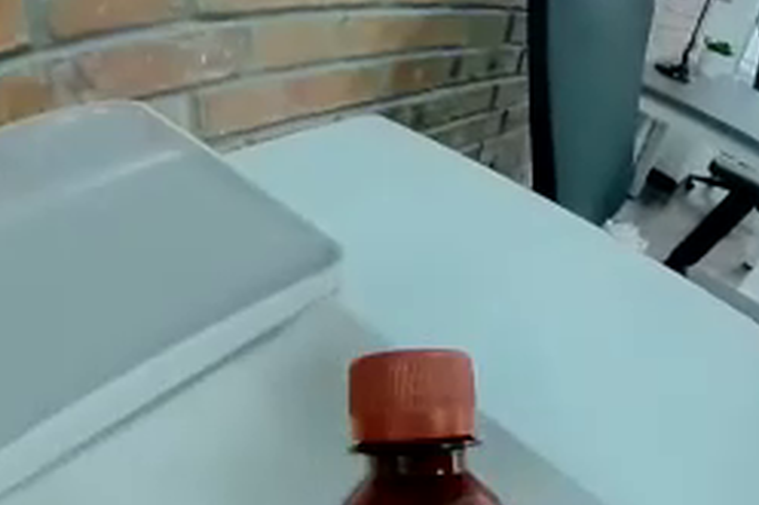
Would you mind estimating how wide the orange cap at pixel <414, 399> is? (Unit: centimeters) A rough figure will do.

approximately 2 cm

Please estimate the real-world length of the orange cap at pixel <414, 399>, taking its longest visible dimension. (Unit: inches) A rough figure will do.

approximately 1 in

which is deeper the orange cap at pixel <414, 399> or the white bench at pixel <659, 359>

the white bench

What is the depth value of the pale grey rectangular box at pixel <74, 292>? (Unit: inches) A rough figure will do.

approximately 6 in

